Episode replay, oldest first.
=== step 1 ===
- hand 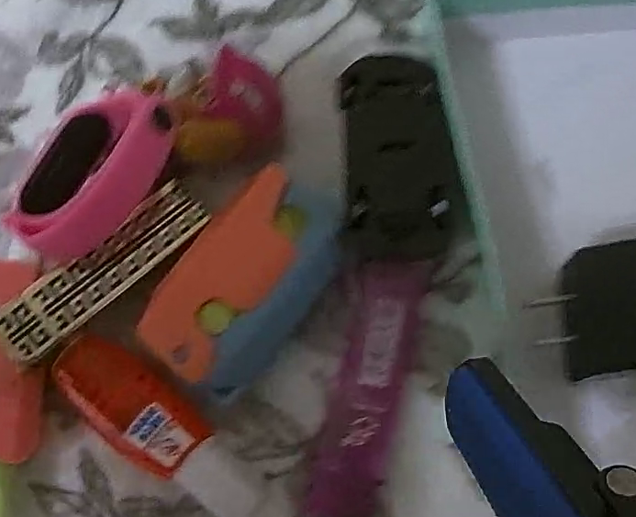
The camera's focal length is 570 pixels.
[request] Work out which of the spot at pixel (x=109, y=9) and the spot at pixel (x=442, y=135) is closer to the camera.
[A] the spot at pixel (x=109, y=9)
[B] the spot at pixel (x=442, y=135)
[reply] B
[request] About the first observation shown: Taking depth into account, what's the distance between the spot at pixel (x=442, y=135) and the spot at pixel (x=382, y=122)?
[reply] 2.0 centimetres
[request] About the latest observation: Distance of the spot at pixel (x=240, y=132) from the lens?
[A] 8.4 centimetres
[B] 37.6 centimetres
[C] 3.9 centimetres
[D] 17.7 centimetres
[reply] D
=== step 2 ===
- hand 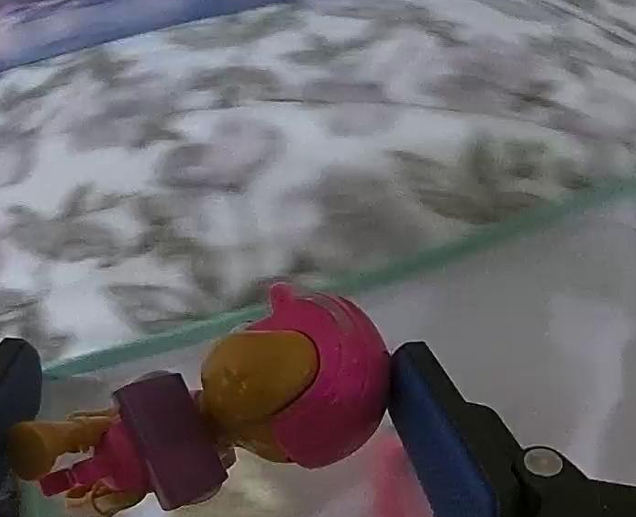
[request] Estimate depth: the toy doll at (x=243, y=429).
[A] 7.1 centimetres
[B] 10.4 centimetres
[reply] B
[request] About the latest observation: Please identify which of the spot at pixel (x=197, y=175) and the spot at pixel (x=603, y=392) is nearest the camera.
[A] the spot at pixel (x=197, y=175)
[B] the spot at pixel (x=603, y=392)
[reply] B
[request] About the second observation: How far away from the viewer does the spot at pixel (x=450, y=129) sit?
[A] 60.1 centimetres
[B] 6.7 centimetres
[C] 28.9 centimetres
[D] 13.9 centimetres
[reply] C
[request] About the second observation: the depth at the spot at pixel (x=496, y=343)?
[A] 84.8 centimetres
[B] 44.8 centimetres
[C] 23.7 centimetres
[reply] C
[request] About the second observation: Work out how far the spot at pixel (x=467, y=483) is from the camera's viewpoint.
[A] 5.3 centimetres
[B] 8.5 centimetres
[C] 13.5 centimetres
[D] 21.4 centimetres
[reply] B
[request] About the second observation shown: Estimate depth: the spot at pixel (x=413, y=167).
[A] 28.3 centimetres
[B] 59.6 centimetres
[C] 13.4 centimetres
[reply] A
